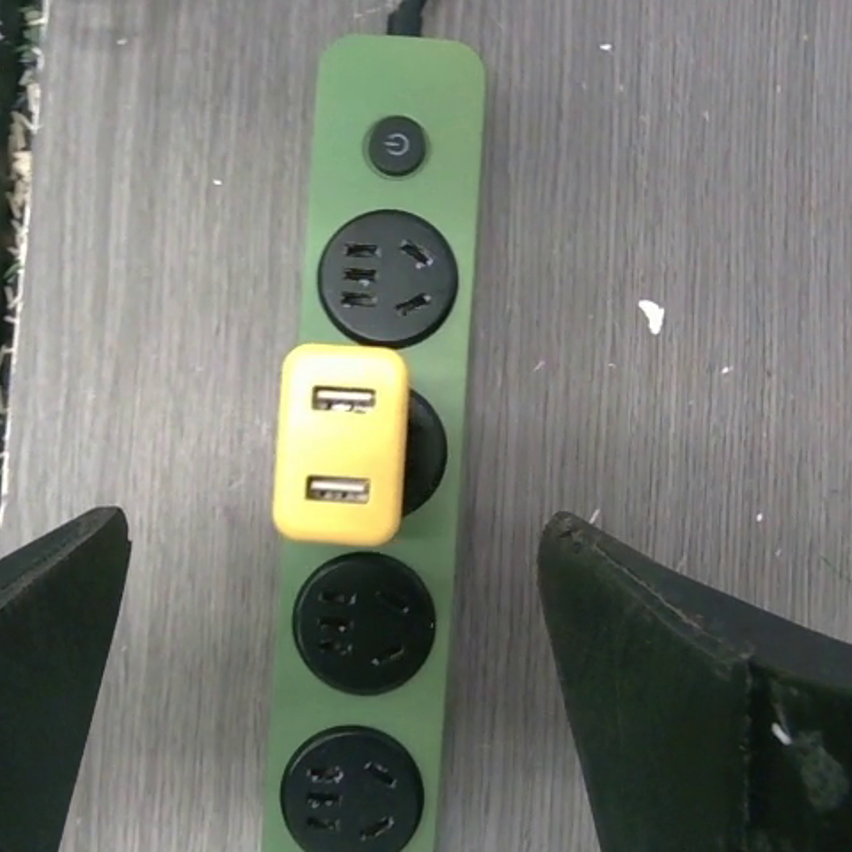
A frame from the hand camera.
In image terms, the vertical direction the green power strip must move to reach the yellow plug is down.
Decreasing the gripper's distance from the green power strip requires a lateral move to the right.
